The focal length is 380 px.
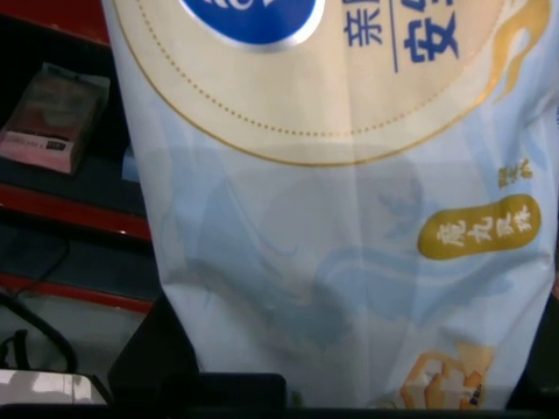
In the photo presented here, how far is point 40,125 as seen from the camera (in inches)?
27.30

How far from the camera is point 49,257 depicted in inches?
39.35

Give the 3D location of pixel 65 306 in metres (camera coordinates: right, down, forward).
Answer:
(-0.550, 0.252, 1.038)

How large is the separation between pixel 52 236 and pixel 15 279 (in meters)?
0.126

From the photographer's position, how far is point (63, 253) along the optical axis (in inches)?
39.59

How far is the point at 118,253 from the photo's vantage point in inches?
40.52

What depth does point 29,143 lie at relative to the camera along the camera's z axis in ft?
2.216

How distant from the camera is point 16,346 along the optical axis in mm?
975

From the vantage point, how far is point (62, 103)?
2.373 feet

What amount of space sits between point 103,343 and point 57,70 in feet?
2.181

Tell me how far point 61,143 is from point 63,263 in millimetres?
435

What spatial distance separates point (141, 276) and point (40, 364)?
31.0cm

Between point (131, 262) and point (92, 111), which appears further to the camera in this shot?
point (131, 262)

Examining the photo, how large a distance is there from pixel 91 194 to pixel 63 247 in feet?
1.338

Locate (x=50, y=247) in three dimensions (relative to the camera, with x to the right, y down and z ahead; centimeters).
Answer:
(-57.0, 9.5, 100.7)

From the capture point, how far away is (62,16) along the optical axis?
33.9 cm

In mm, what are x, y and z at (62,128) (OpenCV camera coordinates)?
(-375, -140, 696)

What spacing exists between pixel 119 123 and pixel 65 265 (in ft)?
1.470

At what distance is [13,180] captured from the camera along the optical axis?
0.672m
